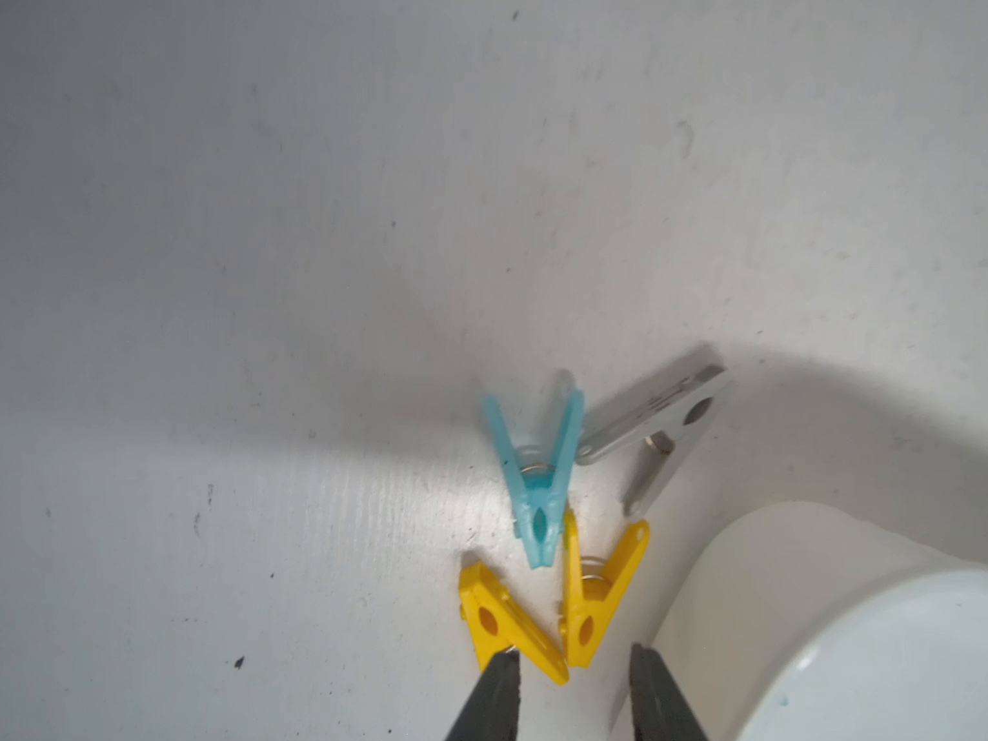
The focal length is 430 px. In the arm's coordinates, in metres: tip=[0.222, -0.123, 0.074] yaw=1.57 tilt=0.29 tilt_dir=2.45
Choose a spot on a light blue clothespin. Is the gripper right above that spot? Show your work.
Light blue clothespin: at (535, 485)
Spot straight below the gripper: (513, 531)
Gap right in the image ≈ 0.007 m
Gap up in the image ≈ 0.014 m
Image right, in the arm's axes = (cos(yaw), sin(yaw)) = (cos(1.57), sin(1.57)) = (0.001, 1.000)
Image up, in the arm's axes = (-sin(yaw), cos(yaw)) = (-1.000, 0.001)
Move = gap right · image right + gap up · image up = 0.007 · (0.001, 1.000) + 0.014 · (-1.000, 0.001) = (-0.014, 0.007) m
Goal = tip + move = (0.222, -0.123) + (-0.014, 0.007) = (0.208, -0.116) m
Distance to move = √((-0.014)² + 0.007²) = 0.016 m
Lined up (within 0.02 m)? 0.016 < 0.02, so yes
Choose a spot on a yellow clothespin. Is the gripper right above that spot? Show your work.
Yellow clothespin: at (501, 625)
Spot straight below the gripper: (513, 531)
Gap right in the image ≈ -0.005 m
Gap up in the image ≈ -0.035 m
Image right, in the arm's axes = (cos(yaw), sin(yaw)) = (cos(1.57), sin(1.57)) = (0.001, 1.000)
Image up, in the arm's axes = (-sin(yaw), cos(yaw)) = (-1.000, 0.001)
Move = gap right · image right + gap up · image up = -0.005 · (0.001, 1.000) + (-0.035) · (-1.000, 0.001) = (0.035, -0.005) m
Goal = tip + move = (0.222, -0.123) + (0.035, -0.005) = (0.257, -0.128) m
Distance to move = √(0.035² + (-0.005)²) = 0.035 m
Lined up (within 0.02 m)? 0.035 ≥ 0.02, so no
